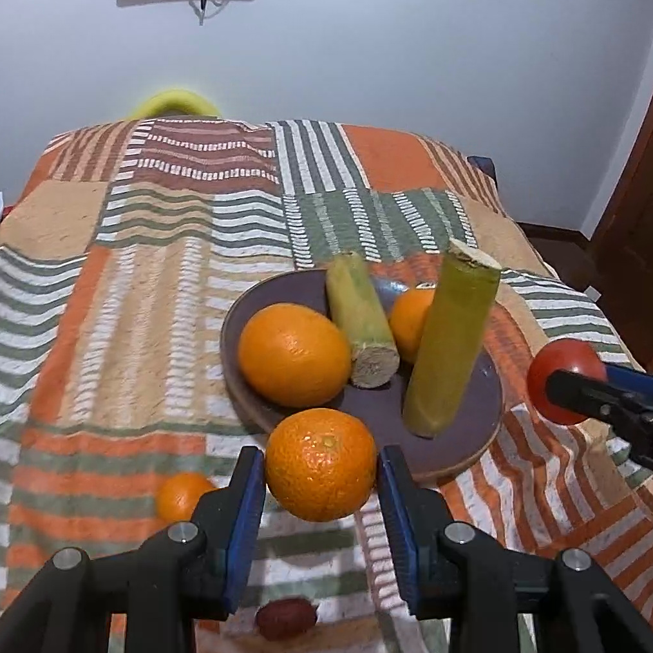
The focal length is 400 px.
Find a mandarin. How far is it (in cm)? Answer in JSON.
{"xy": [320, 462], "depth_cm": 11.0}
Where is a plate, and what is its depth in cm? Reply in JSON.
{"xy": [458, 450], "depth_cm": 21.9}
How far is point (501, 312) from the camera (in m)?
0.34
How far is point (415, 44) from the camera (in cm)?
100.3
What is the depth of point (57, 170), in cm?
34.0
